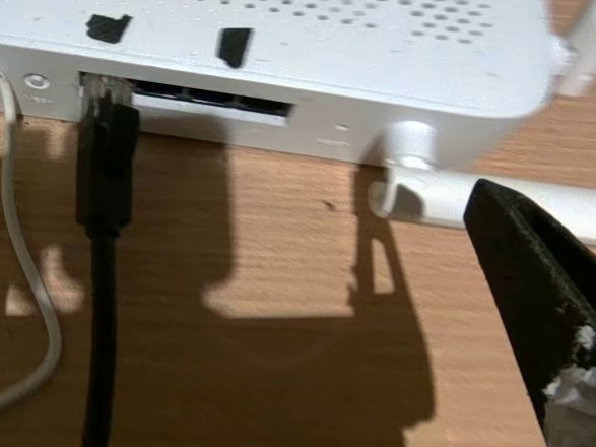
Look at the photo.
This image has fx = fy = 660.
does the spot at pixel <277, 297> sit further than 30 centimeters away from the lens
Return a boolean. False
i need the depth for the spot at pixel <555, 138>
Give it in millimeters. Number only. 230
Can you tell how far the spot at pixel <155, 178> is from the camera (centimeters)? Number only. 18
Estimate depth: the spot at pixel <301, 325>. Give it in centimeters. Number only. 18
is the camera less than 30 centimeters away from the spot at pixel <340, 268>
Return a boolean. True
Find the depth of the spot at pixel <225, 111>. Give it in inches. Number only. 7
